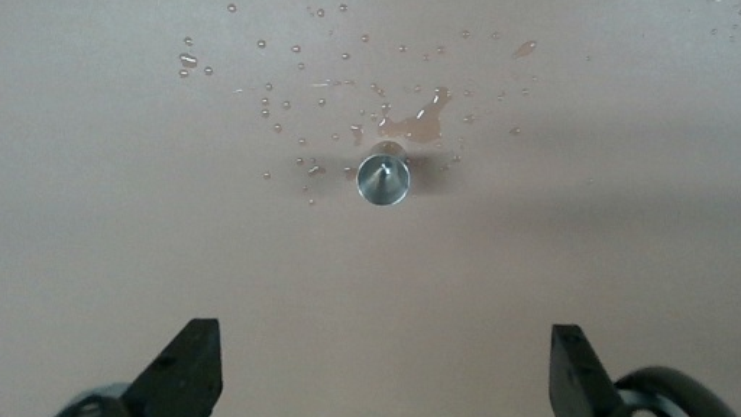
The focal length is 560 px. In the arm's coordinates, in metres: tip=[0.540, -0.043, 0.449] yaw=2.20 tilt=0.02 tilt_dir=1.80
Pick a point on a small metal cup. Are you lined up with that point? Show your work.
Small metal cup: at (382, 180)
Spot straight below the gripper: (403, 171)
Gap right in the image ≈ -0.019 m
Gap up in the image ≈ -0.008 m
Image right, in the arm's axes = (cos(yaw), sin(yaw)) = (cos(2.20), sin(2.20)) = (-0.589, 0.808)
Image up, in the arm's axes = (-sin(yaw), cos(yaw)) = (-0.808, -0.589)
Move = gap right * image right + gap up * image up = -0.019 * (-0.589, 0.808) + (-0.008) * (-0.808, -0.589) = (0.018, -0.011) m
Target = tip + move = (0.540, -0.043) + (0.018, -0.011) = (0.558, -0.054) m
Length of the move = sqrt(0.018^2 + (-0.011)^2) = 0.021 m
Lined up (within 0.02 m)? 0.021 >= 0.02, so no
